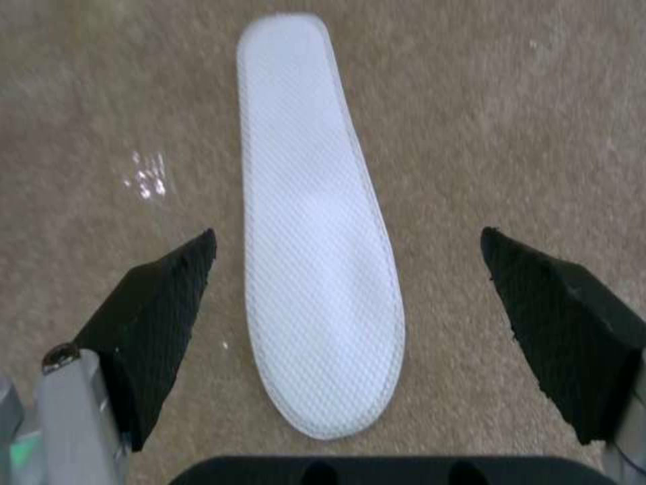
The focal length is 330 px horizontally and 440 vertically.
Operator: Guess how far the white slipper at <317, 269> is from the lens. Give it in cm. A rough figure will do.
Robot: About 25 cm from the camera.
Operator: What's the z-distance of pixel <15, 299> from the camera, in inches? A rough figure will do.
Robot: The depth is 10 in.
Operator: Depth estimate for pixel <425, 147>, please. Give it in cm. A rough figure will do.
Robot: I'd say 29 cm.
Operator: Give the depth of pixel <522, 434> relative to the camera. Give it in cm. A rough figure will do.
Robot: 24 cm or so.
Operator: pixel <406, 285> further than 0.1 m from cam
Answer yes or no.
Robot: Yes
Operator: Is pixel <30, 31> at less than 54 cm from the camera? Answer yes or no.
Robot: Yes
